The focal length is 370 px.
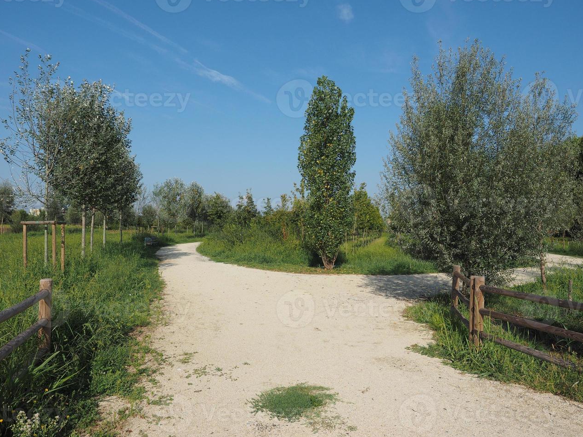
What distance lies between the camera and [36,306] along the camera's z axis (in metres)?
5.13

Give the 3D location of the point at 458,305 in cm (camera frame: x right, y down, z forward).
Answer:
(338, 175, 751)

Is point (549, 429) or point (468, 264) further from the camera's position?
point (468, 264)

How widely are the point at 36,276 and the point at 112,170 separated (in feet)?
19.8

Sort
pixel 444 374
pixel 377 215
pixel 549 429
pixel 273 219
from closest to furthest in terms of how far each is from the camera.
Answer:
pixel 549 429
pixel 444 374
pixel 273 219
pixel 377 215

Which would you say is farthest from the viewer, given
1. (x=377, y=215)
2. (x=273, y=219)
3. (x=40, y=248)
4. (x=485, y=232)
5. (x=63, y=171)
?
(x=377, y=215)

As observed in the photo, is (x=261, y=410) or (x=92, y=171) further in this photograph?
(x=92, y=171)

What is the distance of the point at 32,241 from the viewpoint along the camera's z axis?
19.1 metres

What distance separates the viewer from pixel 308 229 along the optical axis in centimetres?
1483

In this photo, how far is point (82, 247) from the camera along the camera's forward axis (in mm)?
13044

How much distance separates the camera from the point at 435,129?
7.79 metres

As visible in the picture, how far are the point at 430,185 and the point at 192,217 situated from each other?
35969 mm

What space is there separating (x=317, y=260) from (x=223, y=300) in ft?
24.2

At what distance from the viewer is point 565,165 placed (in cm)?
1040

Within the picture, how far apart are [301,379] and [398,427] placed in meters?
1.50

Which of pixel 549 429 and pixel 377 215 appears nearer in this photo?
pixel 549 429

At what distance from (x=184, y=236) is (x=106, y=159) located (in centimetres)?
2873

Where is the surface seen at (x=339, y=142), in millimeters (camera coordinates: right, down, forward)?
(1854, -2927, 14349)

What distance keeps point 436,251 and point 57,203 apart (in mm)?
11637

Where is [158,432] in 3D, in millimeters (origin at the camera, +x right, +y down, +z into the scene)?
(-1281, 2069, 3571)

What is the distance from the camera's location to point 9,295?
5380 millimetres

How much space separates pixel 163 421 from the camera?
379 cm

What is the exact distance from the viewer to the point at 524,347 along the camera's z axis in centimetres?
492
